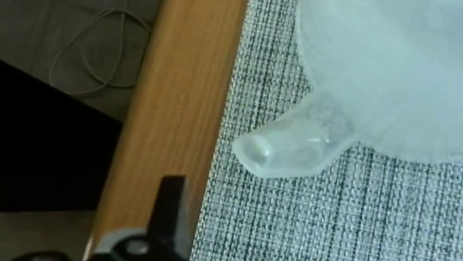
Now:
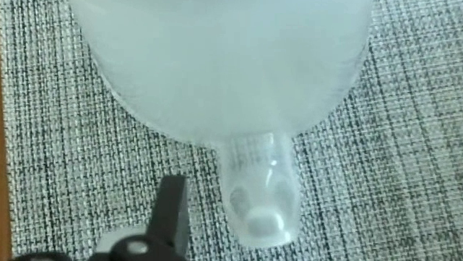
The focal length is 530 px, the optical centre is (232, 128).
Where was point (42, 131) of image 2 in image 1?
[270, 50]
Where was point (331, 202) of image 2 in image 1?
out of view
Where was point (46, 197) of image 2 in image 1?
[257, 107]
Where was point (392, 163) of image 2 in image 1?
out of view
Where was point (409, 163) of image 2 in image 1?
out of view
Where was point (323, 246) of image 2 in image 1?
out of view
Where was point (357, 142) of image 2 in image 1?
out of view
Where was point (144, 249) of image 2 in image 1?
on the gripper
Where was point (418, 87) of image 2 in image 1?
out of view
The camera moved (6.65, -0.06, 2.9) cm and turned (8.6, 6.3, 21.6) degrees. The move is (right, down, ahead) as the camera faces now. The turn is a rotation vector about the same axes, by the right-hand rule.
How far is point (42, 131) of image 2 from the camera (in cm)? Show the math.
In image 1: (270, 50)
Lens distortion: small
Without the rotation = (270, 50) rotated by (-8.6, -6.3, -21.6) degrees = (197, 131)
Disparity in x = 197 − 42 = 155 px
Pixels from centre = 197 − 232 = -35 px
Depth = (focal length × move right − pixels from centre × move ahead) ÷ disparity = (530 × 6.65 − (-35) × 2.9) ÷ 155 = (3524.5 − (-101.5)) ÷ 155 = 3626 ÷ 155 = 23.4 cm
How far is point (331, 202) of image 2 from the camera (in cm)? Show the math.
In image 1: out of view, so can't triangulate
Estimated depth ≈ 22.3 cm
